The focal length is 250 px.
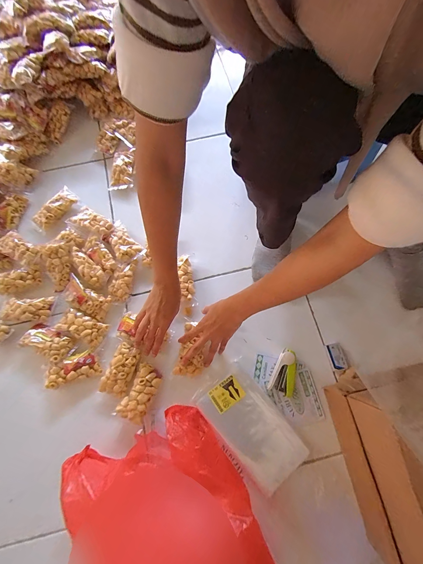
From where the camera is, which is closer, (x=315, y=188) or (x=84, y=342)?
(x=315, y=188)

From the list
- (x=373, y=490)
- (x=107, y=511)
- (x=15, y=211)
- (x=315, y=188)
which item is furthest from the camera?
(x=15, y=211)

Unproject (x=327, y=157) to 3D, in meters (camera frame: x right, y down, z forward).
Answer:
(0.122, -0.130, 0.256)

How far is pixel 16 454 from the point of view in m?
0.476

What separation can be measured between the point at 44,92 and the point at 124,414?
793 millimetres

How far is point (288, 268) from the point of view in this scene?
0.313 meters

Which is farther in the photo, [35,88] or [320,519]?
[35,88]

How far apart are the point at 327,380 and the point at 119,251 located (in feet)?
1.729

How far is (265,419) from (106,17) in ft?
3.514

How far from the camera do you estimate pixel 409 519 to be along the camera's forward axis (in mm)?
314

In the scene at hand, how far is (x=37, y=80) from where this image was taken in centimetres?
59.4

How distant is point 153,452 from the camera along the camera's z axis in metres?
0.472

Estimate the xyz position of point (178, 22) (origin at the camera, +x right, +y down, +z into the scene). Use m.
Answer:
(-0.027, -0.212, 0.200)

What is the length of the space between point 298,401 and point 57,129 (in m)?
0.899

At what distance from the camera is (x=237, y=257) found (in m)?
0.588

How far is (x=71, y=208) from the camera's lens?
2.030ft

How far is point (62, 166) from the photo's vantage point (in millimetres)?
670

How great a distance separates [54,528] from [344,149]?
741 mm

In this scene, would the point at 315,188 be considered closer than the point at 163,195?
Yes

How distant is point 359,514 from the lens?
1.457 ft

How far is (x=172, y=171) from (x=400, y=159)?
0.245m

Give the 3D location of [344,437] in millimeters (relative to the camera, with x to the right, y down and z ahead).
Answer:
(238, 277, 436)

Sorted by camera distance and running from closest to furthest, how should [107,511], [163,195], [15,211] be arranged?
[163,195] → [107,511] → [15,211]
